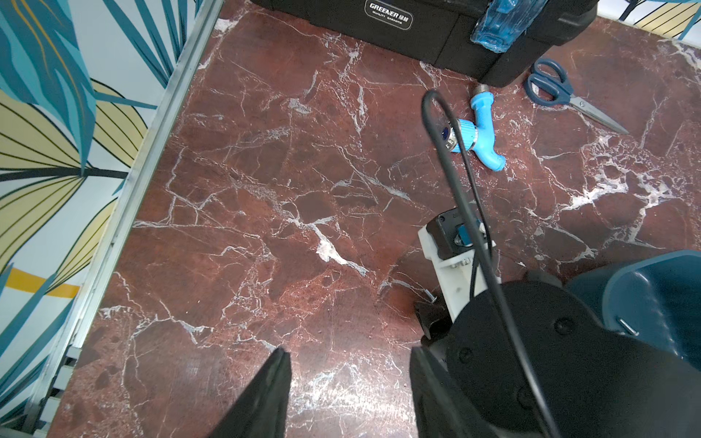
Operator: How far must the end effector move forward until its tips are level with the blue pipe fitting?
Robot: 10.2 in
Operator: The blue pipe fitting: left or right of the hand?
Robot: right
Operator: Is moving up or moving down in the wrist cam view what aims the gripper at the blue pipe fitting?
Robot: up
